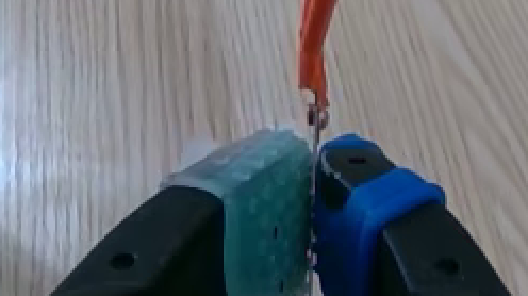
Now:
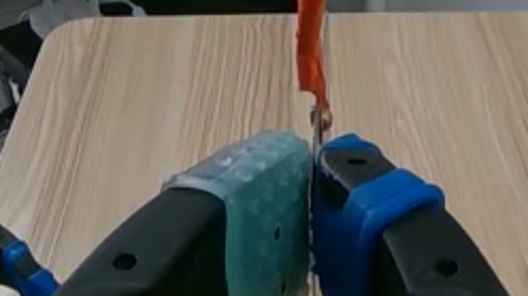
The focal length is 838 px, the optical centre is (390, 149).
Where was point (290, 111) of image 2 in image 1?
out of view
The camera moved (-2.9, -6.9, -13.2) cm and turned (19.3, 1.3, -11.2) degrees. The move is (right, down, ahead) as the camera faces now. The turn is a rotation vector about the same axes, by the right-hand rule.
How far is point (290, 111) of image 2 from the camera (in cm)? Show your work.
In image 1: out of view, so can't triangulate
Depth: about 64.6 cm
